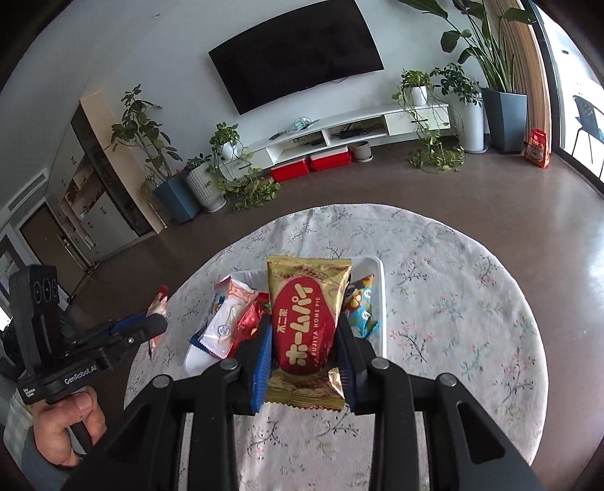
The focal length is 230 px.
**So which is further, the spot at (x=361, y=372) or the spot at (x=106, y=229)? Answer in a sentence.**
The spot at (x=106, y=229) is deeper.

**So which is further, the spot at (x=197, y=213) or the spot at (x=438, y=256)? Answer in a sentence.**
The spot at (x=197, y=213) is deeper.

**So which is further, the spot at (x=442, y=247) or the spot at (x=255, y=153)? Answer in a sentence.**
The spot at (x=255, y=153) is deeper.

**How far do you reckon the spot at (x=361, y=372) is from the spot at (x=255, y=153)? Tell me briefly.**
Roughly 2050 millimetres.

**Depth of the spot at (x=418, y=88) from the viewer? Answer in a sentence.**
The camera is 1180 millimetres from the spot at (x=418, y=88).

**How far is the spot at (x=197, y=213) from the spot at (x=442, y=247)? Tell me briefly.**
2611 millimetres or so.

